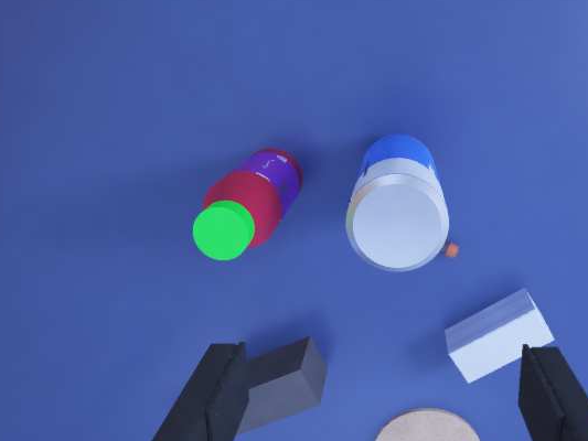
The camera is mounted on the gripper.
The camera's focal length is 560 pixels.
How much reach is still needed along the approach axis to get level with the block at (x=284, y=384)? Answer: In the gripper's forward direction, the gap from the tips to the block at (x=284, y=384) measures 0.201 m.
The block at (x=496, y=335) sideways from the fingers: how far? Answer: To be in line with the block at (x=496, y=335), the fingertips should slide 0.083 m to the right.
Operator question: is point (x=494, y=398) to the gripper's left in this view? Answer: Nope
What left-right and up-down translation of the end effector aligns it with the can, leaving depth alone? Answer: In the plane at right angles to the fingers, the tool must move to align with the can by 0.007 m to the right and 0.028 m up.
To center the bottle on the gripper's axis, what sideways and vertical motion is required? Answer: Lining up the fingers on the bottle means moving them 0.076 m to the left and 0.022 m up.
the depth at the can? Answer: From where the picture was taken, the can is about 0.283 m away.
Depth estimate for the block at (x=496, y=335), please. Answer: The block at (x=496, y=335) sits 0.408 m from the camera.
